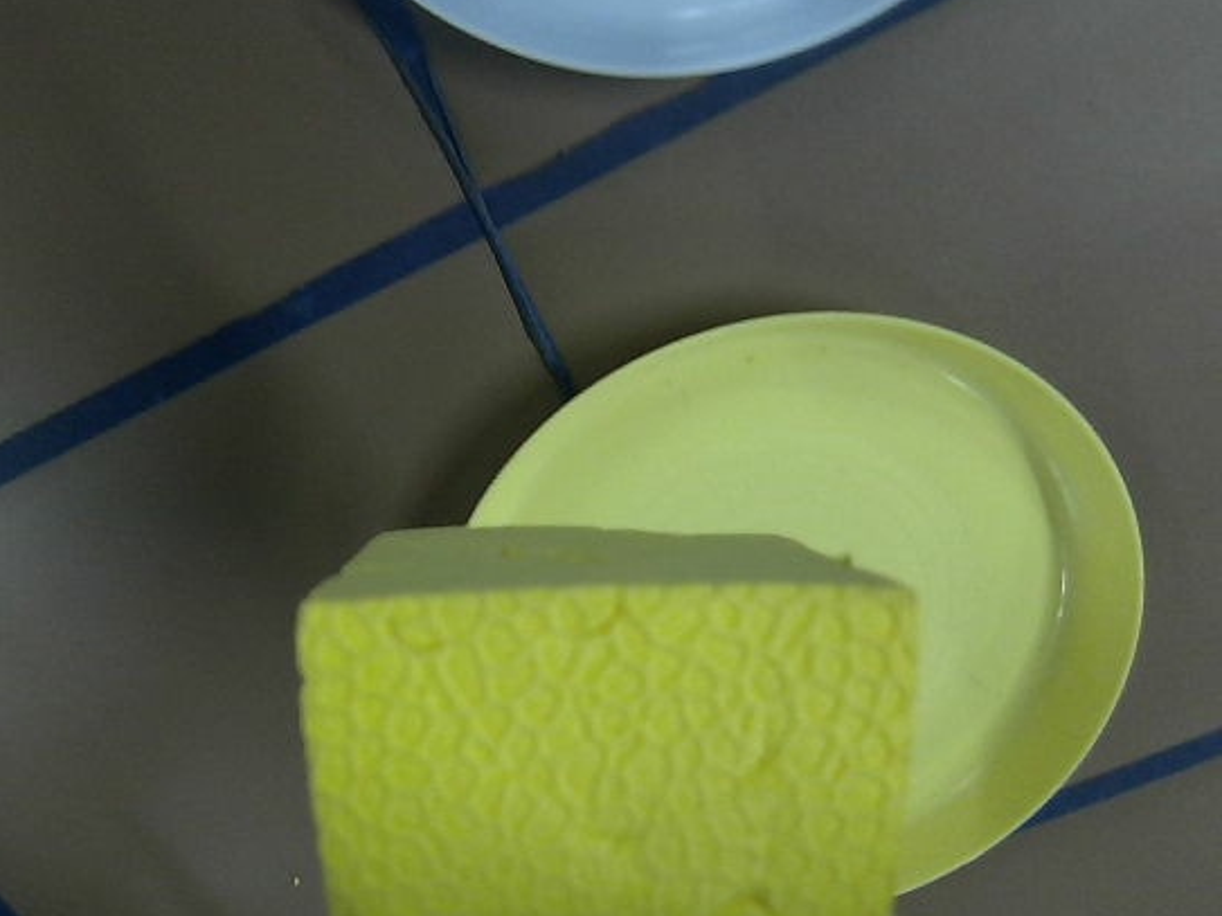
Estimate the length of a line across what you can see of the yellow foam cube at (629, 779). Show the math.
True size ~ 6.2 cm
Edge pixels: (311, 779), (903, 779)
Apparent size = 903 - 311 = 592 px
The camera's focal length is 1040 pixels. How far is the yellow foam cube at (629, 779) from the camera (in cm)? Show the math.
Distance = focal length * true size / apparent size = 1040 * 6.2 / 592 = 10.9 cm
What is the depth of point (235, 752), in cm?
31.7
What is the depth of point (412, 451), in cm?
27.9
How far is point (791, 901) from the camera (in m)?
0.111
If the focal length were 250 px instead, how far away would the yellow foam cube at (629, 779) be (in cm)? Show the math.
Distance = focal length * true size / apparent size = 250 * 6.2 / 592 = 2.6 cm
